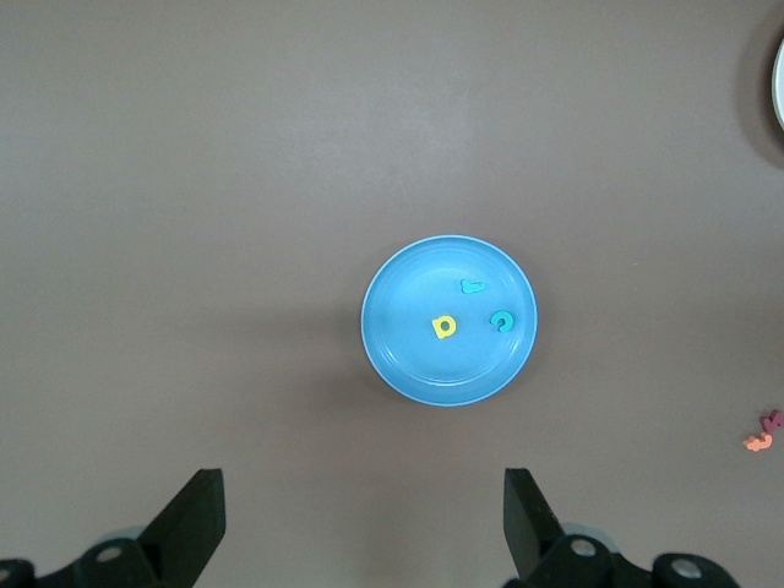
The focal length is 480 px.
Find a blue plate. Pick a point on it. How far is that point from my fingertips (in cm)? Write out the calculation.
Where the fingertips would meet: at (366, 478), depth ~ 16.4 cm
Blue plate: at (450, 303), depth ~ 54.9 cm
Forward = object depth - fingertip depth = 54.9 - 16.4 = 38.5 cm
Right of the fingertips ~ 7.3 cm
Down from the fingertips ~ -5.8 cm
Total distance = sqrt(forward**2 + right**2 + down**2) = sqrt(38.5**2 + 7.3**2 + (-5.8)**2) = 39.6 cm
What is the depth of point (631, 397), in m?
0.577
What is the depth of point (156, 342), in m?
0.559
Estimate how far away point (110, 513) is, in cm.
60.0
